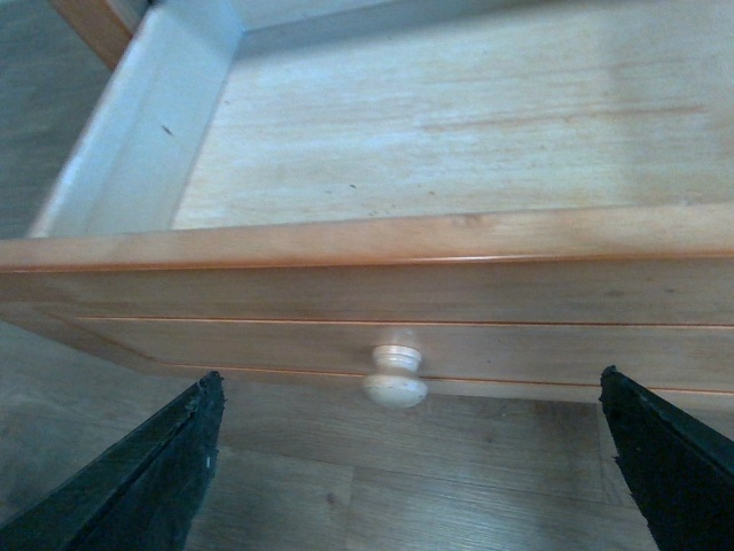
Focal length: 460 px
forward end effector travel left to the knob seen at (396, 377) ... 2 in
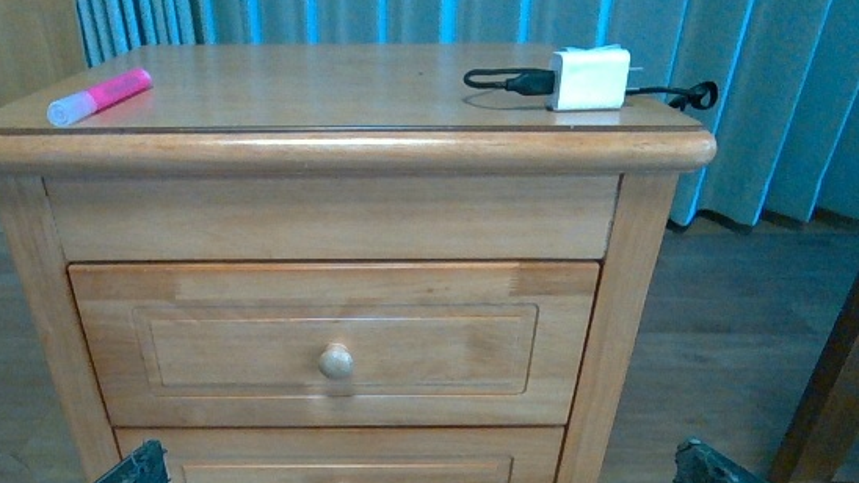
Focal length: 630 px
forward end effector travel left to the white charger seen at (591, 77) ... 14 in
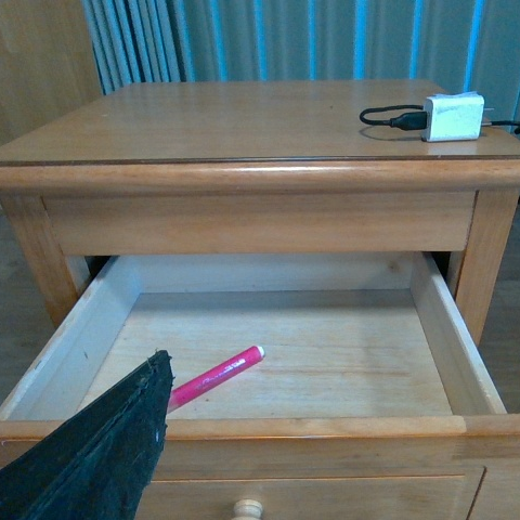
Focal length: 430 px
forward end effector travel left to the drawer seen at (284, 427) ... 4 in
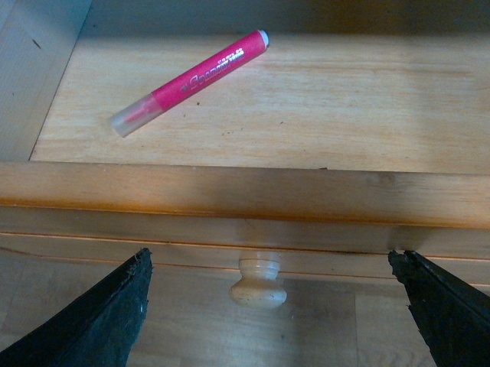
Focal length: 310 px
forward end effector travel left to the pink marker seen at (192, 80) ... 6 in
